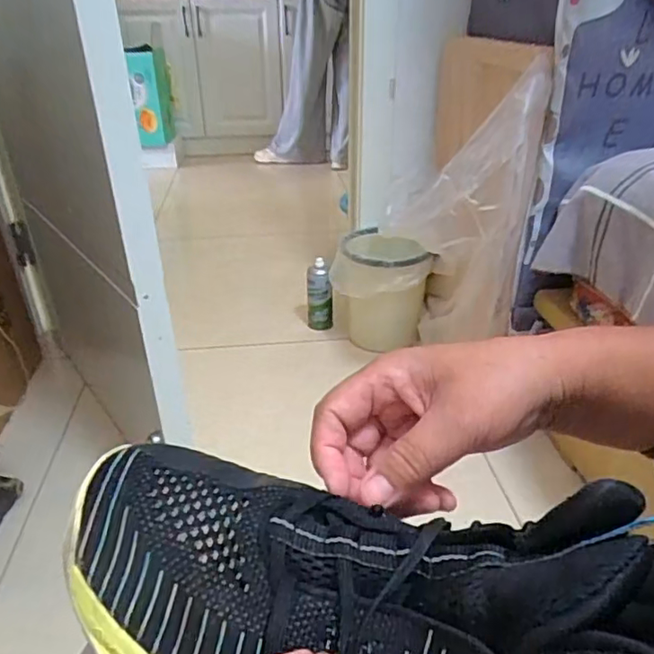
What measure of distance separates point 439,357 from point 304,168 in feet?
8.096

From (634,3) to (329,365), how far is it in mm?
822

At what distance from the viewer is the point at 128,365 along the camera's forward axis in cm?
121.5

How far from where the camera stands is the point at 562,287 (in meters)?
0.989

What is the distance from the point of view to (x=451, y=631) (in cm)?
19.3

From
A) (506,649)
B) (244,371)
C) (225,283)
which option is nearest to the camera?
(506,649)

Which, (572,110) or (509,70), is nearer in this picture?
(572,110)

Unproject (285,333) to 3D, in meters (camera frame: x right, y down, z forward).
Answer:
(-0.101, 0.018, 1.404)

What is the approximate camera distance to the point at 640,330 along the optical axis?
0.984ft

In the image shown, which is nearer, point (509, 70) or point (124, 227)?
point (124, 227)

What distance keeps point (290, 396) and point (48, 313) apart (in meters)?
0.615

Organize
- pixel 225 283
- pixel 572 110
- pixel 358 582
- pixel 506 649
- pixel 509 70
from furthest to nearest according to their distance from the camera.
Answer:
pixel 225 283 → pixel 509 70 → pixel 572 110 → pixel 358 582 → pixel 506 649

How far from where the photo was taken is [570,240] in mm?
835

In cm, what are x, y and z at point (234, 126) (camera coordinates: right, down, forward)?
(-42.0, -90.9, 272.2)

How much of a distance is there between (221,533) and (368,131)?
1.263 m

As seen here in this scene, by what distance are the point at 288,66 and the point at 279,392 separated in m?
1.823

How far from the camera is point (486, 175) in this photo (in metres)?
0.897

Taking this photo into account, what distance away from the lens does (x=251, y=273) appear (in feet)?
6.062

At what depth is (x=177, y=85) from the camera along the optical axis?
2.611 metres

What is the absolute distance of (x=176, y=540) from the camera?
22.0 cm

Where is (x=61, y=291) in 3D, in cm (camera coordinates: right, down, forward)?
(-57.9, -7.5, 128.0)

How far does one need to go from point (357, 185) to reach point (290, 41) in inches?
49.06
